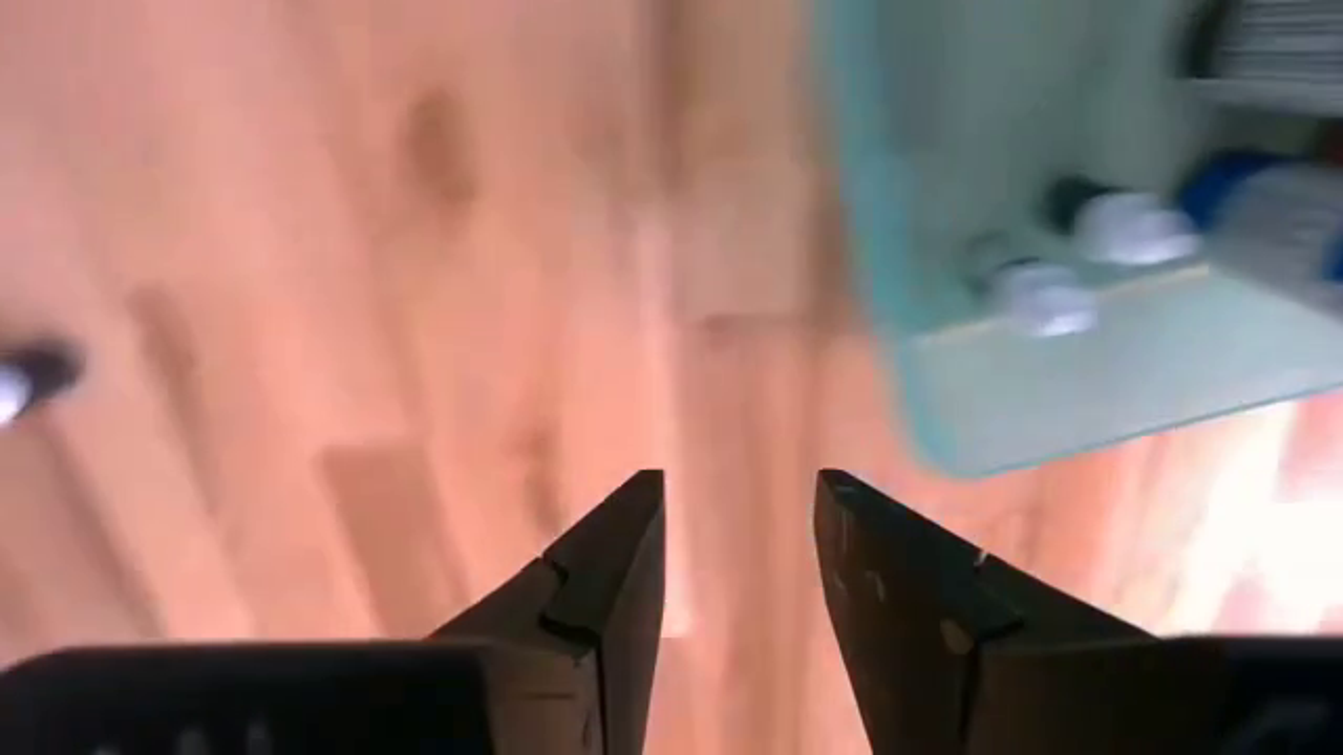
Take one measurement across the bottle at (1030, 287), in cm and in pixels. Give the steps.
Physical size ~ 2.3 cm
Edge pixels: (1013, 327), (1043, 260)
Size in the image = sqrt((1043 - 1013)**2 + (327 - 260)**2) = 73 px
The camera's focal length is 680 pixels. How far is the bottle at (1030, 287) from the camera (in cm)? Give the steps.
Distance from the camera = focal length * physical size / size in the image = 680 * 2.3 / 73 = 21.4 cm
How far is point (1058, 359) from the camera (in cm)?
23.4
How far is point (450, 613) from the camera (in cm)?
28.1
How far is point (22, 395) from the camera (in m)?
0.223
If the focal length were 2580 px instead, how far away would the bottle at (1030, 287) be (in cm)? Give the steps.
Distance from the camera = focal length * physical size / size in the image = 2580 * 2.3 / 73 = 81.3 cm
